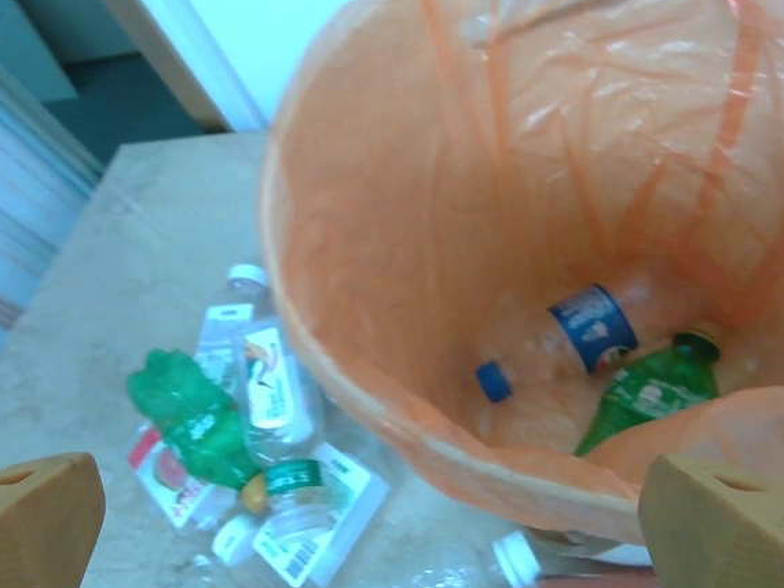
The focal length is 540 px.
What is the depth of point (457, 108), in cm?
30.6
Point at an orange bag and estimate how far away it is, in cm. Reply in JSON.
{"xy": [524, 126], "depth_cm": 33.0}
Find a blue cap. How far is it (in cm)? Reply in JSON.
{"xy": [494, 383], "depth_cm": 40.7}
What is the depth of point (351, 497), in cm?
39.6
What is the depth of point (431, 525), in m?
0.406
